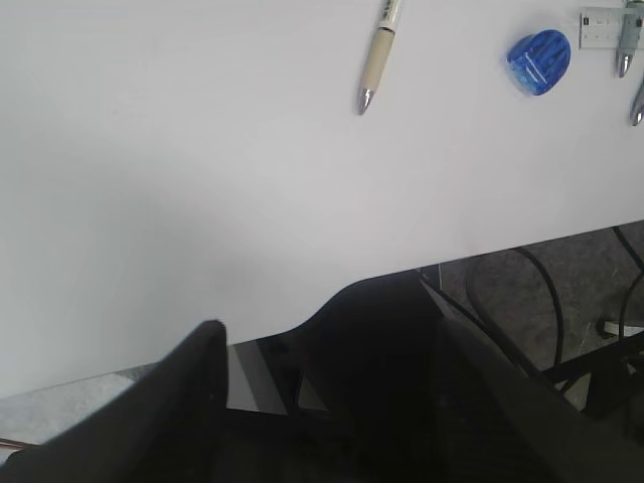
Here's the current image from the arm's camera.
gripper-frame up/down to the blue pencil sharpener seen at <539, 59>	Up by 56 millimetres
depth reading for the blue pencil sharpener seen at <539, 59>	342 millimetres
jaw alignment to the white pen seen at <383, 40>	Right by 35 millimetres; up by 69 millimetres
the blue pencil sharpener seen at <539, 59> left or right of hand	Right
